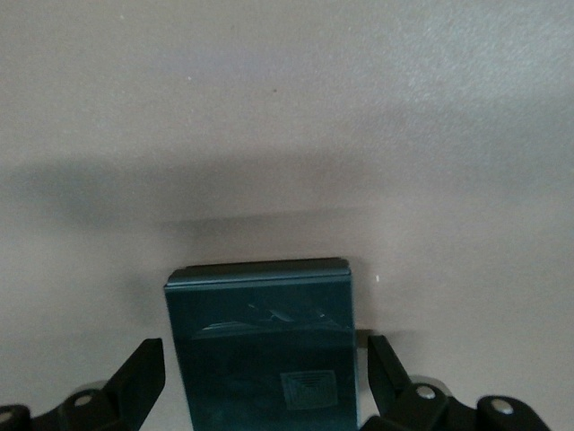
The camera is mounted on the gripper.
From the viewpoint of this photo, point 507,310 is 143 millimetres away.
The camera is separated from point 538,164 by 128 millimetres.
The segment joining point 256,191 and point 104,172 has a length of 62 millimetres.
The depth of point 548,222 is 133 millimetres.
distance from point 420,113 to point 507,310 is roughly 89 millimetres
